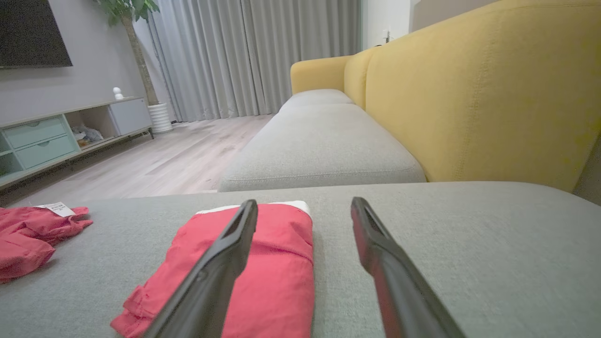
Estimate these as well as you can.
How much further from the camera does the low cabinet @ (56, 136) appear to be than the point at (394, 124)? Approx. 2.8 ft.
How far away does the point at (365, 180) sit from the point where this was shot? Approx. 1.9 ft.
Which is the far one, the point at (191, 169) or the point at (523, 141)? The point at (191, 169).
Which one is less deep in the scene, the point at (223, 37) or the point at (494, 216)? The point at (494, 216).
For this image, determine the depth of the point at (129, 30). Approx. 8.7 ft.
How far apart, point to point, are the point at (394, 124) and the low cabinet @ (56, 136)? Approx. 8.1 ft.
